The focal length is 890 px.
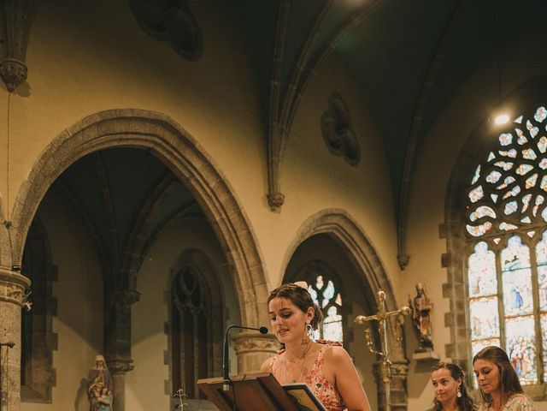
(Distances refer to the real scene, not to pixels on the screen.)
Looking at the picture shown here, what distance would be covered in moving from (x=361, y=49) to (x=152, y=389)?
6418mm

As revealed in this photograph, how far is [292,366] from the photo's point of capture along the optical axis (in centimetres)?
361

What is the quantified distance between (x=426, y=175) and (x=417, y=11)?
294 cm

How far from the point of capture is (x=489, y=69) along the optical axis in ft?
49.6

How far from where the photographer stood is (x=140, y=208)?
13.5 meters

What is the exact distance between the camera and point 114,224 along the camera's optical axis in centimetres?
1333

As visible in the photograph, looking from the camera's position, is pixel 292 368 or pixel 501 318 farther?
pixel 501 318

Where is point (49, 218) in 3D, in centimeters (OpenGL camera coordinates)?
(-319, -19, -1269)

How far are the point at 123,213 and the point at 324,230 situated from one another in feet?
10.2

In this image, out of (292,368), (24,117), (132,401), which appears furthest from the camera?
(132,401)

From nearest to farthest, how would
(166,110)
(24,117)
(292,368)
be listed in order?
(292,368) → (24,117) → (166,110)

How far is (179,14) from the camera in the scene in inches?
441

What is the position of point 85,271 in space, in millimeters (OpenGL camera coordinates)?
(-2785, -983, -13203)

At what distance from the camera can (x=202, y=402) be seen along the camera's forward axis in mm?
14406

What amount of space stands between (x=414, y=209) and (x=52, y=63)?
804cm

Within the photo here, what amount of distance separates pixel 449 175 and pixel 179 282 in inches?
196

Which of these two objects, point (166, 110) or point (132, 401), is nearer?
point (166, 110)

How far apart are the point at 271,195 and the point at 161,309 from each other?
3.28 m

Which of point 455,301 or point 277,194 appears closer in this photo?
point 277,194

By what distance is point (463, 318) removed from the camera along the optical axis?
14656 millimetres

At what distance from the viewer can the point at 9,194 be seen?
332 inches

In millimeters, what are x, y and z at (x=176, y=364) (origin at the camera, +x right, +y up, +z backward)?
(-1586, -2591, -14539)

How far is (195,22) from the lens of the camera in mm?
11492
